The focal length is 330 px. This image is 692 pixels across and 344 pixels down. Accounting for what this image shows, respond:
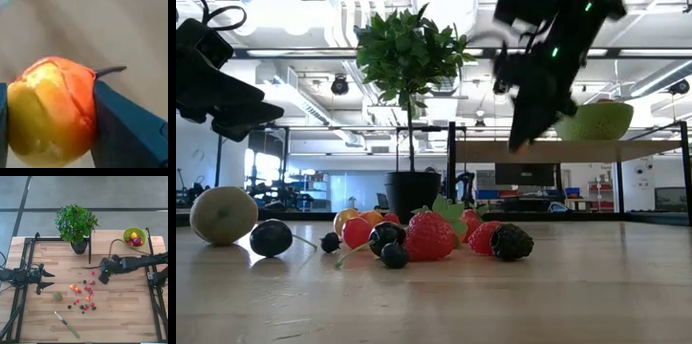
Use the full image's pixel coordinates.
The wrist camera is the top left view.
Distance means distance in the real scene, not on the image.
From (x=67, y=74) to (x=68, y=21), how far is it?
13.9cm

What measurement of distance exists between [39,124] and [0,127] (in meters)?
0.01

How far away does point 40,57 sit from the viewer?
22.4 cm

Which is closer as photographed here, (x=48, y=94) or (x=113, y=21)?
(x=48, y=94)

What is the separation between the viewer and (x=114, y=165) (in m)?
0.09

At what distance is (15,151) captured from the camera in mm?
98

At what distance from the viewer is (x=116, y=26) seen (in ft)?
0.79

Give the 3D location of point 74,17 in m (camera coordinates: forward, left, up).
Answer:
(0.233, 0.007, 0.047)

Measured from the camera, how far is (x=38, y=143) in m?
0.09

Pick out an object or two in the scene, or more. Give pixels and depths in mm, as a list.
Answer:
- yellow-orange fruit (50,112): 91 mm

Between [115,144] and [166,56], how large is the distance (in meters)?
0.18

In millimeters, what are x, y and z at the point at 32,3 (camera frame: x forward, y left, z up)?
(225, 36, 56)

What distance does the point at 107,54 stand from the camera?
23.7 cm

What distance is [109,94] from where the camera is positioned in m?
0.10

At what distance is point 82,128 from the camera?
0.10 metres

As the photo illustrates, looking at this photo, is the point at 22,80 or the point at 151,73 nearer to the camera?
the point at 22,80

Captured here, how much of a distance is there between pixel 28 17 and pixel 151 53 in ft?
0.30
